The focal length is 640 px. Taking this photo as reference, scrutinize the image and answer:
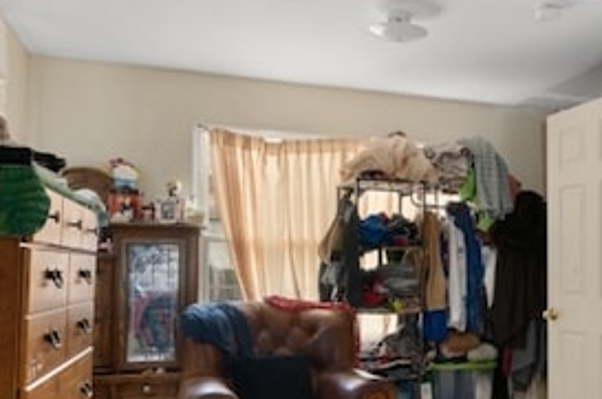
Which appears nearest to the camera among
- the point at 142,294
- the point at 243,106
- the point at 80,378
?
the point at 80,378

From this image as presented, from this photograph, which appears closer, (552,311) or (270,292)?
(552,311)

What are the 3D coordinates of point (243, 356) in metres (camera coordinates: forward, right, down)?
(3.51, -0.29, 0.84)

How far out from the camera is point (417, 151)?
14.2ft

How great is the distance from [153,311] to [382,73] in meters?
2.09

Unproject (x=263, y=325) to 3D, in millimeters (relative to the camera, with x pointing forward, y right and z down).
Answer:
(3655, -191, 707)

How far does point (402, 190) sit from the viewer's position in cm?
438

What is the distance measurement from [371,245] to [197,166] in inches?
49.7

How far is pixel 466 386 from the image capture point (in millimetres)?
4145

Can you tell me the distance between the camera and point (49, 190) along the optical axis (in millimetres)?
1684

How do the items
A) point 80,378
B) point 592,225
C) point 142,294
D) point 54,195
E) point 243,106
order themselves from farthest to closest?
1. point 243,106
2. point 142,294
3. point 592,225
4. point 80,378
5. point 54,195

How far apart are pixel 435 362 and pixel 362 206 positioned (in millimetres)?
1220

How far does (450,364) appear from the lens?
4.16 meters

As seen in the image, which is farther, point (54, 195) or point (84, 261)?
point (84, 261)

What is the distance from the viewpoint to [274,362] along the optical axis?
137 inches

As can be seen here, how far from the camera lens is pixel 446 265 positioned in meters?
4.18

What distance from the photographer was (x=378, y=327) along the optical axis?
4.55 m

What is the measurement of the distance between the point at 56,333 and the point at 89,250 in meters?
0.42

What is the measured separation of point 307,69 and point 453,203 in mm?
1289

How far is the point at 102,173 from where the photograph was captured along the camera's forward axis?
439 centimetres

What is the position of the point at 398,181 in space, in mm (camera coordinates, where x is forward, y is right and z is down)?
(4313, 660, -115)

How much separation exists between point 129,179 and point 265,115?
1.02 meters

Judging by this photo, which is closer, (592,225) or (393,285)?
(592,225)
